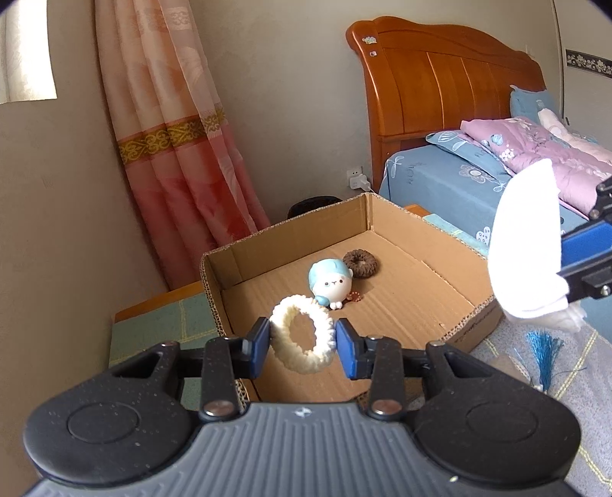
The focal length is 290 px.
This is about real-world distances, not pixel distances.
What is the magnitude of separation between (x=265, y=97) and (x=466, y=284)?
3.353 feet

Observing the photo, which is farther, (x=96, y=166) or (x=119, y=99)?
(x=119, y=99)

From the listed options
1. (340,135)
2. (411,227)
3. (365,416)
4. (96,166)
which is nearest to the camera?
(365,416)

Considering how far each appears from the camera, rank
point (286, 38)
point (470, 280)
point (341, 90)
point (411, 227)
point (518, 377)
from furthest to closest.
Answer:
point (341, 90), point (286, 38), point (411, 227), point (470, 280), point (518, 377)

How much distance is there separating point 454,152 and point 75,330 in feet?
4.03

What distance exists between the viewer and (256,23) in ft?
2.67

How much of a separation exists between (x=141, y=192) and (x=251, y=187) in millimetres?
389

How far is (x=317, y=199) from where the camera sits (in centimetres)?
124.1

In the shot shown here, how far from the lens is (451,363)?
0.256ft

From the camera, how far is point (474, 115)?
112.4 cm

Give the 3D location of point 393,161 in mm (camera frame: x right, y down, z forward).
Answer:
(361, -373, 1047)

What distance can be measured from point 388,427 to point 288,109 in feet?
3.87

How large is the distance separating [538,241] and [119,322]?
0.46m

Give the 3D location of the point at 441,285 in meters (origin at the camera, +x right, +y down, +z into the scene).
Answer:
(0.160, 0.034, 0.300)

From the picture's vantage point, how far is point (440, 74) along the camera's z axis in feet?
3.30

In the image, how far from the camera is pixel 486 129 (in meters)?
0.83

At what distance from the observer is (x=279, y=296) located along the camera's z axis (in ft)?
1.10

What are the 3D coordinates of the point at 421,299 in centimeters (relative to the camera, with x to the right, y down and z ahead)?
(12.9, 4.7, 29.0)

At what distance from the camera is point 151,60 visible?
491 millimetres

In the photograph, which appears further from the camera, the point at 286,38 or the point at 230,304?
the point at 286,38

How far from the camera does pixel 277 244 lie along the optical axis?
0.37 metres

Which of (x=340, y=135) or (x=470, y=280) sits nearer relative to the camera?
(x=470, y=280)

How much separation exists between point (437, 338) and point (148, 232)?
0.70m
